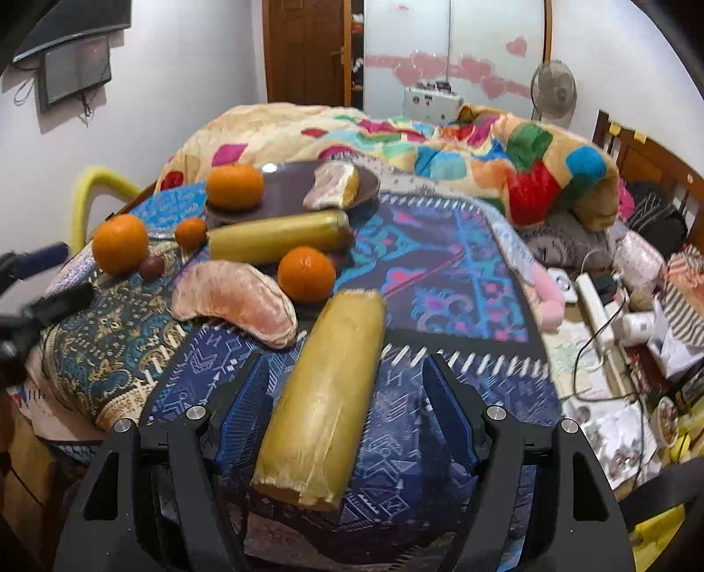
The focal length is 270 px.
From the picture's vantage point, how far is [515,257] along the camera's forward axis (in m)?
0.428

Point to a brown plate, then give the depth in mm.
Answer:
(286, 187), 308 mm

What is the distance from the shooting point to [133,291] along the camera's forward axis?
188mm

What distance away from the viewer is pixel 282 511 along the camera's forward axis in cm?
9.2

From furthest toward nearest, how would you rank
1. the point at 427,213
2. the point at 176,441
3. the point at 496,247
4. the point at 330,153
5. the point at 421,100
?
the point at 421,100 → the point at 330,153 → the point at 427,213 → the point at 496,247 → the point at 176,441

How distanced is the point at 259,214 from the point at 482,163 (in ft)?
1.673

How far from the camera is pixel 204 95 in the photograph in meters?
1.415

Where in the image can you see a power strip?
(599, 308)

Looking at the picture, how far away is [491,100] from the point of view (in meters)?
1.406

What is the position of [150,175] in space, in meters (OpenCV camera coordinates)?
(-1.117, -0.674, 1.175)

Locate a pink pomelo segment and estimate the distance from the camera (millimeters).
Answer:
[335, 185], 260 millimeters

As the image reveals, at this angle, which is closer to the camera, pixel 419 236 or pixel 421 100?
pixel 419 236

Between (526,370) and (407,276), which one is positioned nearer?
(526,370)

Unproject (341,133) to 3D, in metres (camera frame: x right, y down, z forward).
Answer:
(-0.007, -0.372, 0.562)

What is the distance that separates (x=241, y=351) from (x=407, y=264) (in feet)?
0.443

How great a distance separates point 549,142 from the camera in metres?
0.411

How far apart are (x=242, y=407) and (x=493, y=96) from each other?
2260 mm

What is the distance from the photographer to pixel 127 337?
14.8cm

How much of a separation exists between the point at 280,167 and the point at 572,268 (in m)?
0.671

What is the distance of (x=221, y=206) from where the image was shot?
0.247 m
